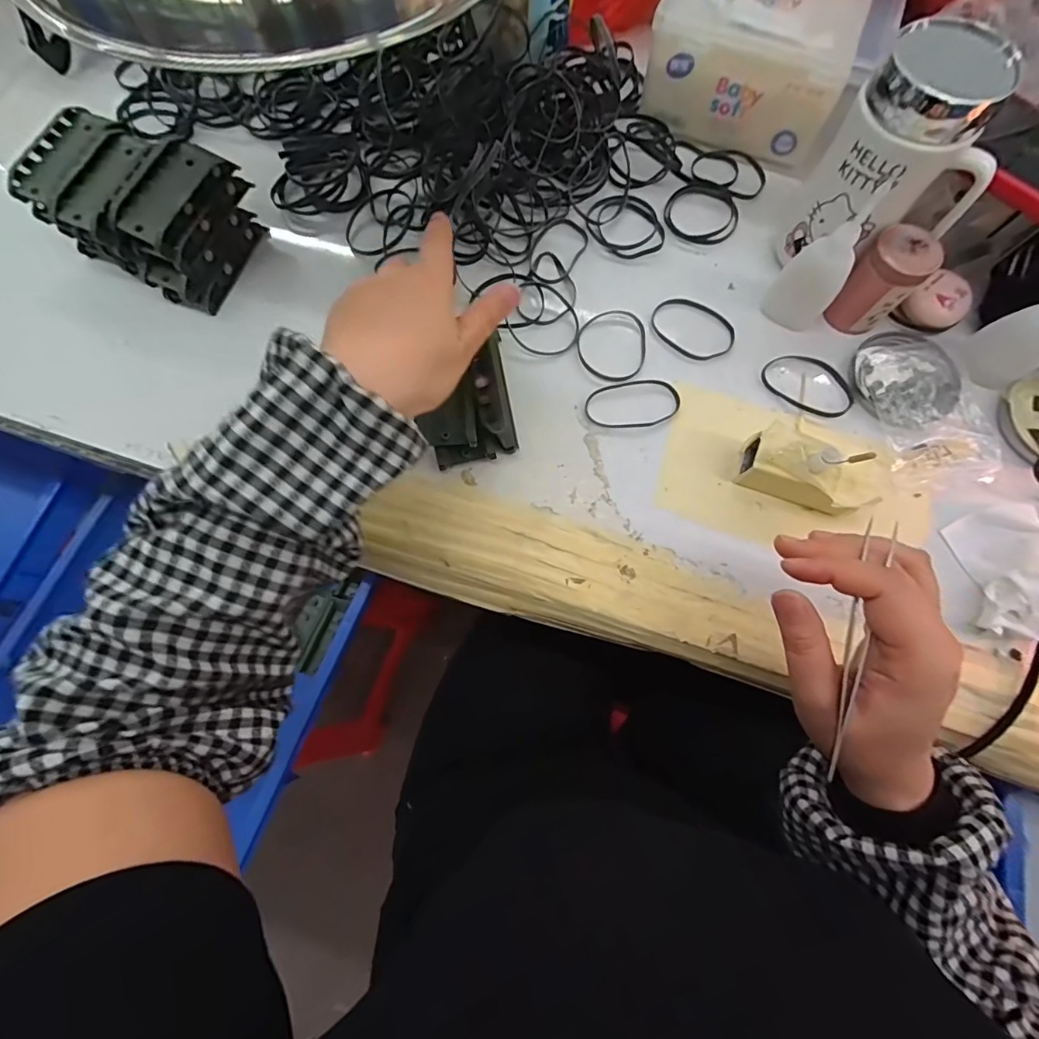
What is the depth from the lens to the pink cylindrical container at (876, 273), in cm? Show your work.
Edges: (824, 321), (930, 232)
Physical span parallel to the image plane ≈ 10.5 cm
Span in pixels = sqrt((930 - 824)^2 + (321 - 232)^2) = 138 px
Focal length ≈ 470 px
Distance from the camera = focal length * physical span / span in pixels = 470 * 10.5 / 138 = 35.8 cm
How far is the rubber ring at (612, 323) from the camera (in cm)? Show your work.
Edges: (611, 309), (611, 383)
Physical span parallel to the image plane ≈ 5.9 cm
Span in pixels = 383 - 309 = 74 px
Distance from the camera = focal length * physical span / span in pixels = 470 * 5.9 / 74 = 37.5 cm
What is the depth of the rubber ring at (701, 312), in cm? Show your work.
Edges: (656, 306), (728, 352)
Physical span parallel to the image plane ≈ 7.1 cm
Span in pixels = sqrt((728 - 656)^2 + (352 - 306)^2) = 85 px
Distance from the camera = focal length * physical span / span in pixels = 470 * 7.1 / 85 = 39.3 cm
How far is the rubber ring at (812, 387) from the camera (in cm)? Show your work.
Edges: (764, 364), (852, 404)
Physical span parallel to the image plane ≈ 7.6 cm
Span in pixels = sqrt((852 - 764)^2 + (404 - 364)^2) = 97 px
Distance from the camera = focal length * physical span / span in pixels = 470 * 7.6 / 97 = 36.8 cm
